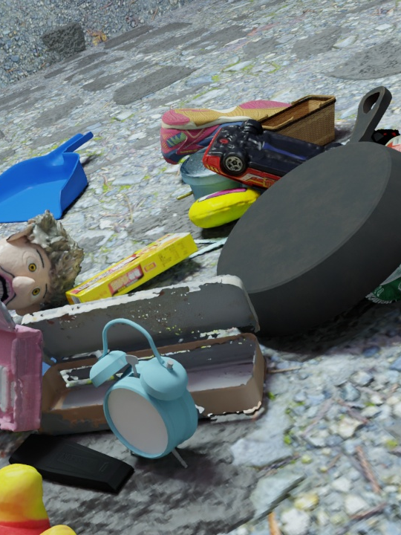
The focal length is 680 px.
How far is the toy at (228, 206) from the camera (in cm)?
84.8
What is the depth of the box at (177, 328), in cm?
60.3
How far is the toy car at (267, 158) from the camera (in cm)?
82.9
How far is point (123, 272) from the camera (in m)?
0.787
